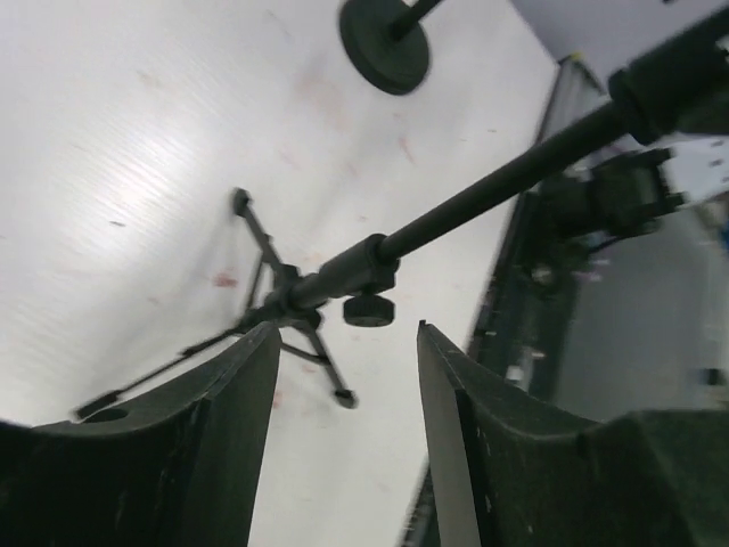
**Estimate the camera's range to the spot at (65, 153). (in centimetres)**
27.6

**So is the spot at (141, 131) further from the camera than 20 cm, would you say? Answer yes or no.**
yes

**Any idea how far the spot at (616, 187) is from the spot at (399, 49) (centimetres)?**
26.9

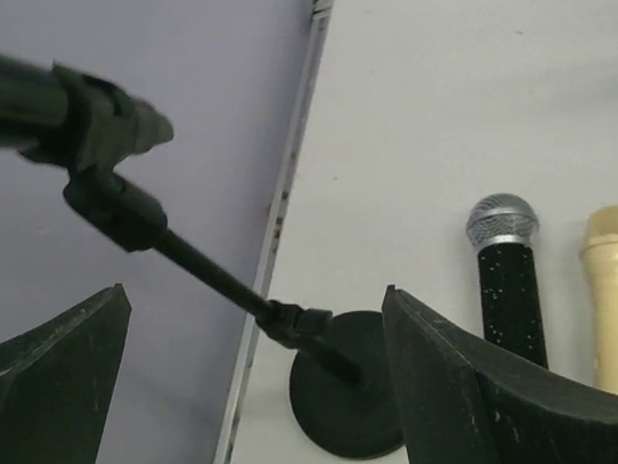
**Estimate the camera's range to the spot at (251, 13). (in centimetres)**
61.6

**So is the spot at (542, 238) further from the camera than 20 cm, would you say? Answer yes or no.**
yes

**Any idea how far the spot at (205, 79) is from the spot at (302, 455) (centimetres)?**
36.3

